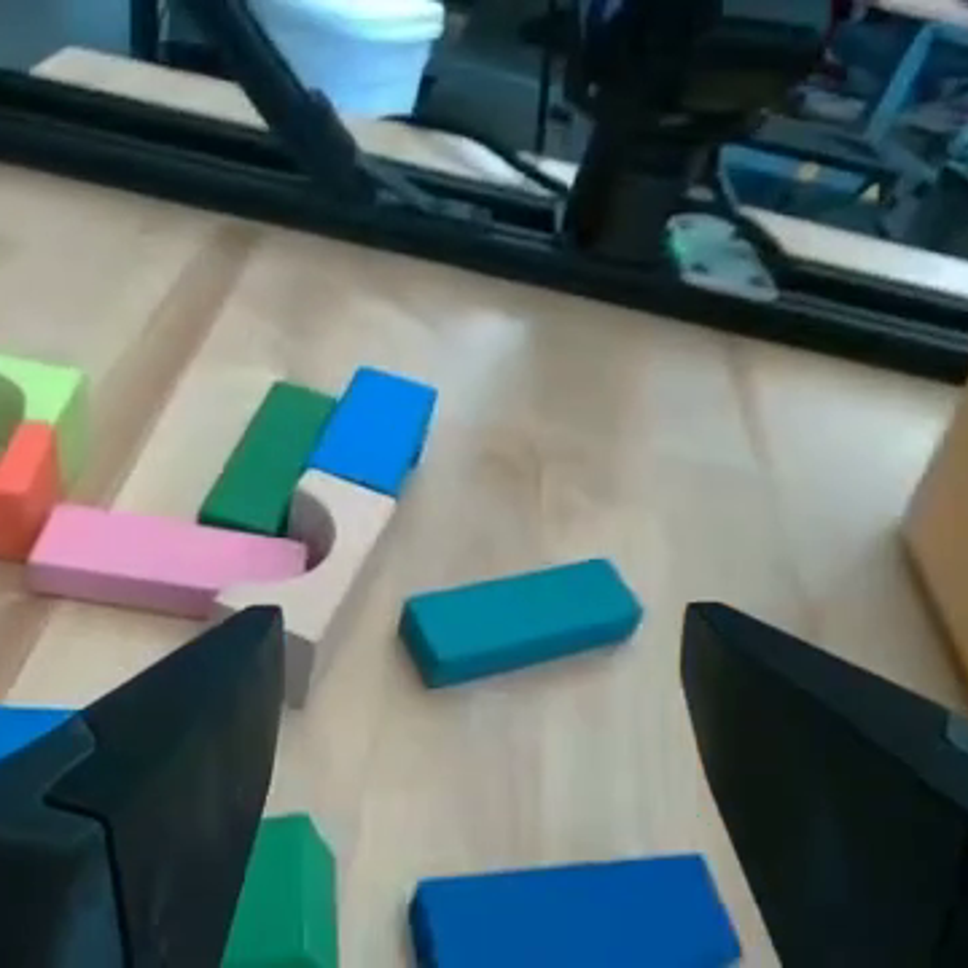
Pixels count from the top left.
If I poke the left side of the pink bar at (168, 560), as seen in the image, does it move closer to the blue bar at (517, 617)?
Yes.
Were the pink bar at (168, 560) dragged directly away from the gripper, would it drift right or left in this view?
Left.
